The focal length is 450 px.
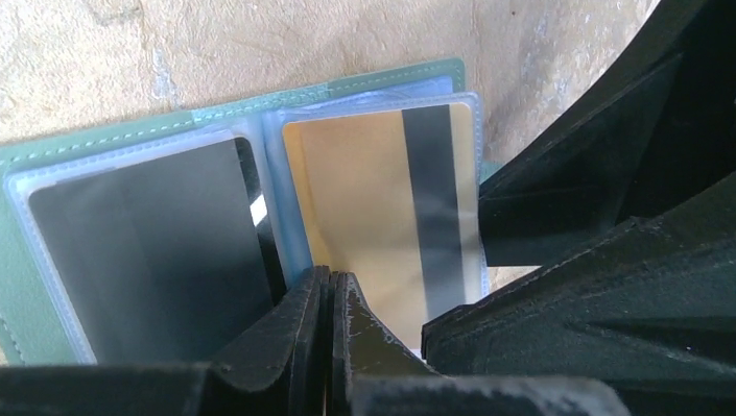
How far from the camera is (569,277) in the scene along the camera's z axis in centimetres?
9.2

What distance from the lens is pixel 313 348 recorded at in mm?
95

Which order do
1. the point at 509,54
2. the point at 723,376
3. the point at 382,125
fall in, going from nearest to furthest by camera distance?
the point at 723,376 → the point at 382,125 → the point at 509,54

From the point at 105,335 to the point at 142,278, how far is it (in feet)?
0.057

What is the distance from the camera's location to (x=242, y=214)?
12.9 centimetres

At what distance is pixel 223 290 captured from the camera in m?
0.129

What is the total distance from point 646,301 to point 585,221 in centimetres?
5.4

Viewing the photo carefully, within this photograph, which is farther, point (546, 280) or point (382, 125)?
point (382, 125)

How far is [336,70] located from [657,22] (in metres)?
0.090

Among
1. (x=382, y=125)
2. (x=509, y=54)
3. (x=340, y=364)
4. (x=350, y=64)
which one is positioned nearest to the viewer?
(x=340, y=364)

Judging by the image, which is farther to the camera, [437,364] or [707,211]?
[437,364]

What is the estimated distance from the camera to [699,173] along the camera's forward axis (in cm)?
12.6

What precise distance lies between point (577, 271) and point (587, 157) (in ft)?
0.162

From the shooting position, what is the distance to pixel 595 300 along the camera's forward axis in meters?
0.090

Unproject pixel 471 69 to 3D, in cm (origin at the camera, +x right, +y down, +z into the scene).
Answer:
(4.1, -5.5, 17.9)

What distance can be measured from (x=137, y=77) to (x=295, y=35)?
1.87 inches

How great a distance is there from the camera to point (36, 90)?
4.06 inches

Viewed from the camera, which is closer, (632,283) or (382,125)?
(632,283)

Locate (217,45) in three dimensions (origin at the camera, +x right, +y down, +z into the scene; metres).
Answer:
(-0.042, -0.046, 0.124)

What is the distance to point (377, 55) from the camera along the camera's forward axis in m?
0.153

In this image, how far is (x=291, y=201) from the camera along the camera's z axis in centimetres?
13.6

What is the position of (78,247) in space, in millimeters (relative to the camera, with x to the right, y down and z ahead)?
(-73, 10, 111)

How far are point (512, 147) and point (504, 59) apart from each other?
3.8 cm
